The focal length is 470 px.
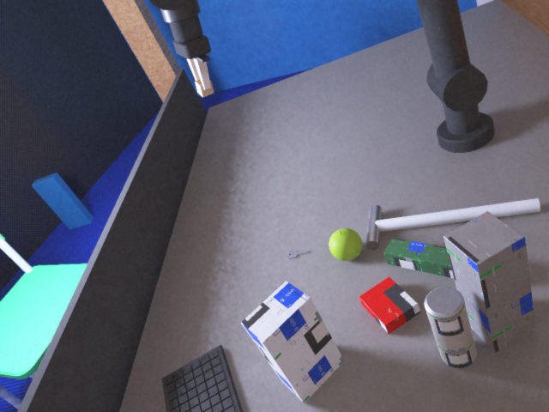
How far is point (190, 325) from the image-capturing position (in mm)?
1008

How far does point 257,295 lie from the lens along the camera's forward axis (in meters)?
0.997

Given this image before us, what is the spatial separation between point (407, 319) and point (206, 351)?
395mm

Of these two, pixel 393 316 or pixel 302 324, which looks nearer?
pixel 302 324

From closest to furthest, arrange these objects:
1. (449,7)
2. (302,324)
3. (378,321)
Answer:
(302,324) < (378,321) < (449,7)

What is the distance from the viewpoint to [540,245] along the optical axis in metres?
0.819

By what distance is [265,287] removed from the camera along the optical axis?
1005mm

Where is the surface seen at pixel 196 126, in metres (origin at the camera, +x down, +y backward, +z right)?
(-0.301, -1.790, -0.294)

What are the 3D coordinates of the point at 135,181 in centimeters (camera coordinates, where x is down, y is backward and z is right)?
(-6.5, -125.2, -36.7)

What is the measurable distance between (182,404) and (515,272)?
59.1cm

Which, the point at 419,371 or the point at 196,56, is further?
the point at 196,56

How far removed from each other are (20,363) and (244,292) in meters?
0.857

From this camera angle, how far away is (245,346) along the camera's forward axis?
906 millimetres

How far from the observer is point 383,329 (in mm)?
813

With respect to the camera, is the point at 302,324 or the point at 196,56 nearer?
the point at 302,324

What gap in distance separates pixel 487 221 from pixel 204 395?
554 millimetres

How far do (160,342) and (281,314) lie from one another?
1.372 feet

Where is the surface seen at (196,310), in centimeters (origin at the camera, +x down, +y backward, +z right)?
(22.9, -103.7, -17.2)

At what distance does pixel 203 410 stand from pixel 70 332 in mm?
288

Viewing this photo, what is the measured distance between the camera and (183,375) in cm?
89.1

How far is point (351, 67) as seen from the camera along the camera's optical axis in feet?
5.517

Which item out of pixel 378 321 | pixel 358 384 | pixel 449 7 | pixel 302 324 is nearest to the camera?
pixel 302 324

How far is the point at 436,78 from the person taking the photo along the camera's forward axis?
3.390 feet
